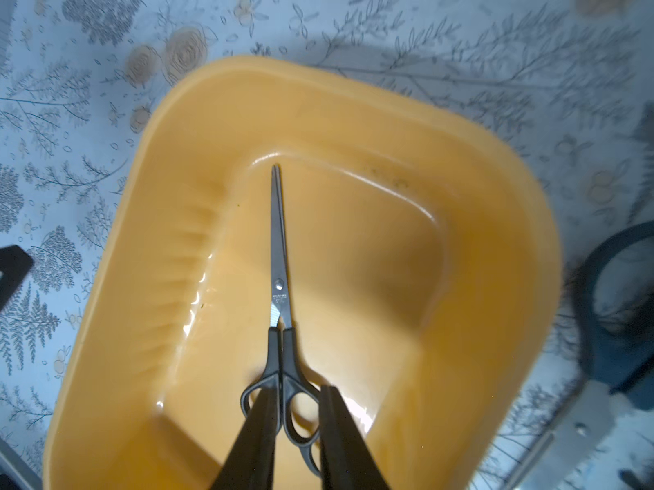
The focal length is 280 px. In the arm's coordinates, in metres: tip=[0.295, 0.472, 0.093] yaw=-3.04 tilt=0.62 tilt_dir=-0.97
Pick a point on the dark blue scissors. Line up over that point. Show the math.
Dark blue scissors: pixel (281, 376)
Going straight down, the gripper lands at: (336, 349)
Offset right in the image ≈ -0.032 m
Offset up in the image ≈ -0.016 m
Image right, in the arm's axes = (cos(yaw), sin(yaw)) = (cos(-3.04), sin(-3.04)) = (-0.995, -0.101)
Image up, in the arm's axes = (-sin(yaw), cos(yaw)) = (0.101, -0.995)
Move = offset right * image right + offset up * image up = -0.032 * (-0.995, -0.101) + (-0.016) * (0.101, -0.995) = (0.030, 0.019) m
New position = tip + move = (0.295, 0.472) + (0.030, 0.019) = (0.325, 0.491) m
Distance to move = sqrt(0.030^2 + 0.019^2) = 0.036 m
Lined up already (within 0.02 m)? 0.036 >= 0.02, so no
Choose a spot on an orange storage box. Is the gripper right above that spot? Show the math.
Orange storage box: pixel (422, 235)
Going straight down, the gripper lands at: (336, 349)
Offset right in the image ≈ 0.045 m
Offset up in the image ≈ 0.059 m
Image right, in the arm's axes = (cos(yaw), sin(yaw)) = (cos(-3.04), sin(-3.04)) = (-0.995, -0.101)
Image up, in the arm's axes = (-sin(yaw), cos(yaw)) = (0.101, -0.995)
Move = offset right * image right + offset up * image up = 0.045 * (-0.995, -0.101) + 0.059 * (0.101, -0.995) = (-0.039, -0.063) m
New position = tip + move = (0.295, 0.472) + (-0.039, -0.063) = (0.256, 0.409) m
Distance to move = sqrt((-0.039)^2 + (-0.063)^2) = 0.074 m
Lined up (within 0.02 m)? 0.074 >= 0.02, so no
